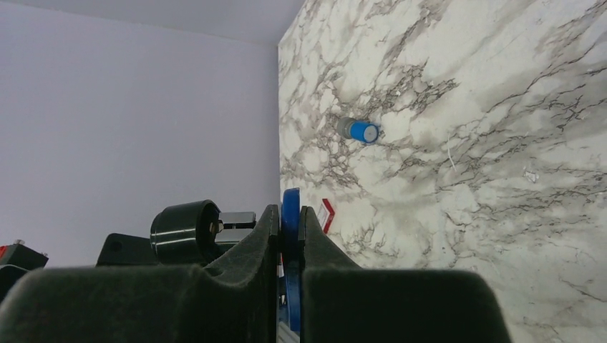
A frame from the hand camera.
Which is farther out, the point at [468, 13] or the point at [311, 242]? the point at [468, 13]
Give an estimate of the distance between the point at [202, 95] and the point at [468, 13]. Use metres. ~0.652 metres
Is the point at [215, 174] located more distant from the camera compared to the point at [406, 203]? yes
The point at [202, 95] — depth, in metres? ~0.796 metres
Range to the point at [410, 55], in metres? ~0.378 metres
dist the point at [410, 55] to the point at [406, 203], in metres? ~0.181 metres
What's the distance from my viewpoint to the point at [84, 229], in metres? ~0.659 metres
